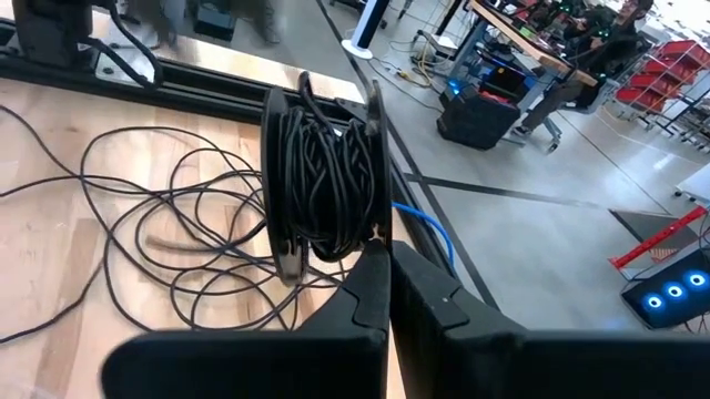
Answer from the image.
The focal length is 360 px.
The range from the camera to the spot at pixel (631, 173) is 4.1 m.
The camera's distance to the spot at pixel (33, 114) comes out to 0.3 m.
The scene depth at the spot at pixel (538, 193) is 2.7 m.
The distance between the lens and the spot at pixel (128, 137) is 0.3 m.
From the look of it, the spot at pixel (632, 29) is 2.7 m from the camera.
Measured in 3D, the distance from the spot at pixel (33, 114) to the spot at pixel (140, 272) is 0.2 m.
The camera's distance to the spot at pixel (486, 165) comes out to 2.6 m.
